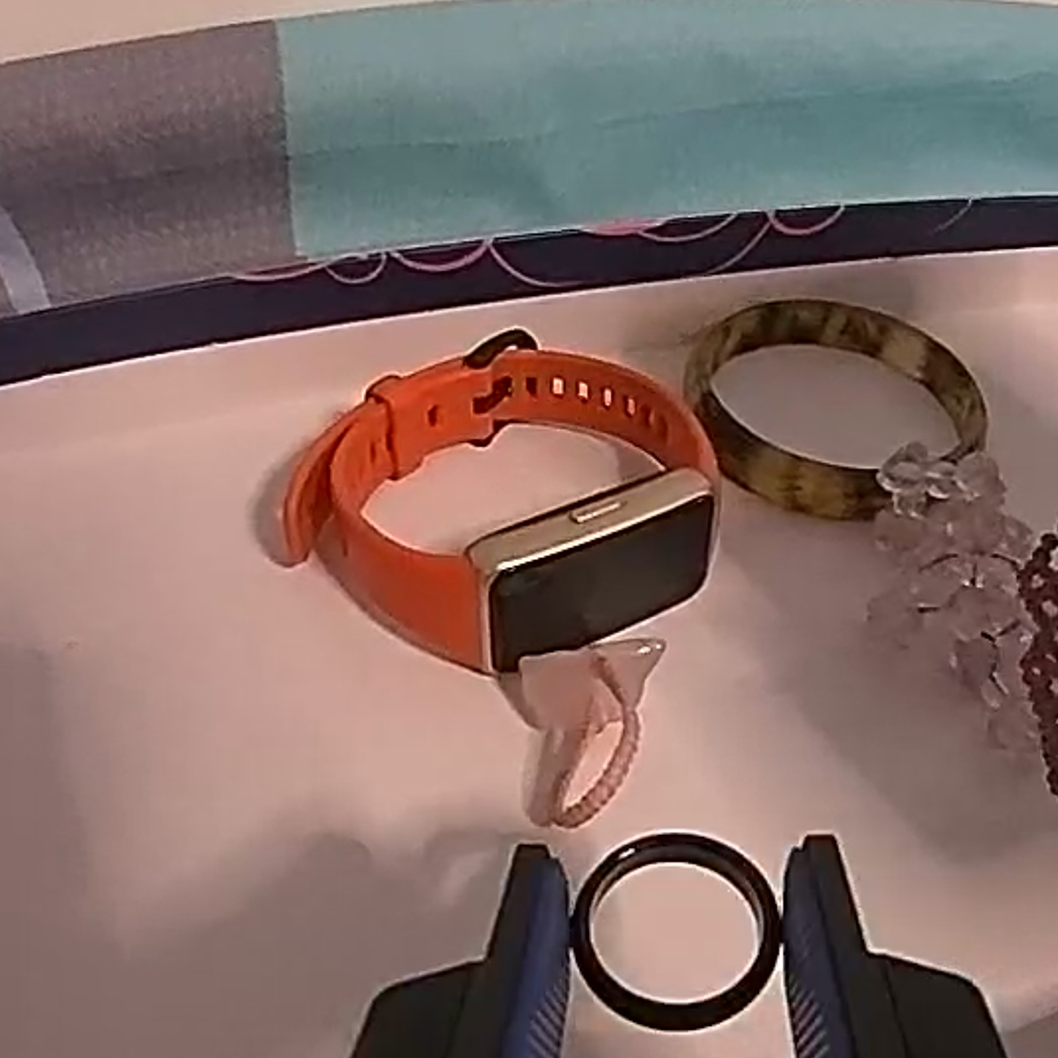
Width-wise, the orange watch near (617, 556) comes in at 0.07 metres.
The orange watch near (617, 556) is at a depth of 0.19 metres.
